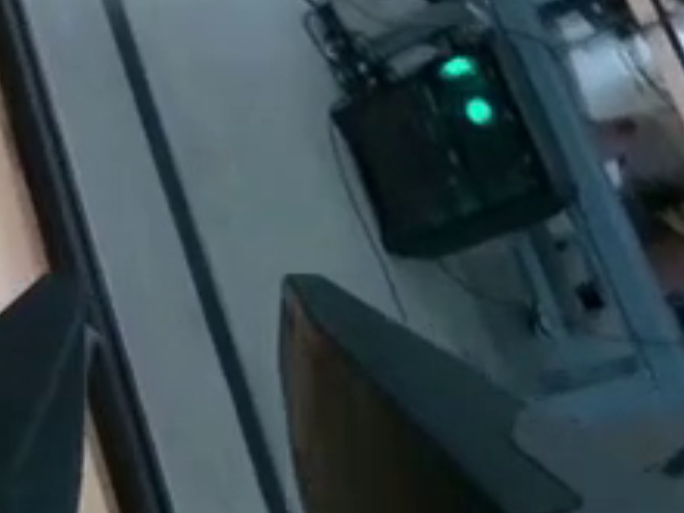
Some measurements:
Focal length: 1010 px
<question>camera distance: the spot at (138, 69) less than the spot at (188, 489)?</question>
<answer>No.</answer>
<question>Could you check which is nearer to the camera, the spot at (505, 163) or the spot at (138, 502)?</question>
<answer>The spot at (138, 502).</answer>
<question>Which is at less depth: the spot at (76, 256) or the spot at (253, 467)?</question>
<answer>The spot at (76, 256).</answer>
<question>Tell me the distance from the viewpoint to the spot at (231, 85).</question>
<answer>266 cm.</answer>
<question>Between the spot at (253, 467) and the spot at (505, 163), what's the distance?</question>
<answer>125 cm.</answer>
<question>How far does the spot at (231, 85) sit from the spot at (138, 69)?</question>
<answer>41 cm.</answer>
